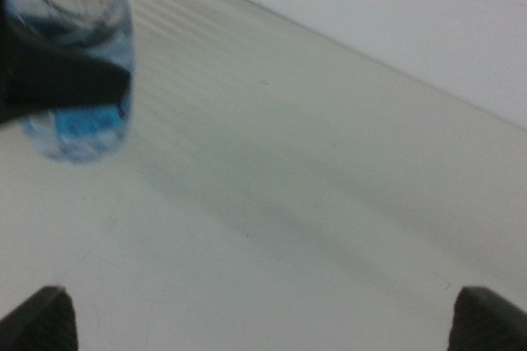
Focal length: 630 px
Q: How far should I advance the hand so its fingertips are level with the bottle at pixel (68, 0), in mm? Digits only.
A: 212
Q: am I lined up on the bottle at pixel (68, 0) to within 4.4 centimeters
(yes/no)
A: no
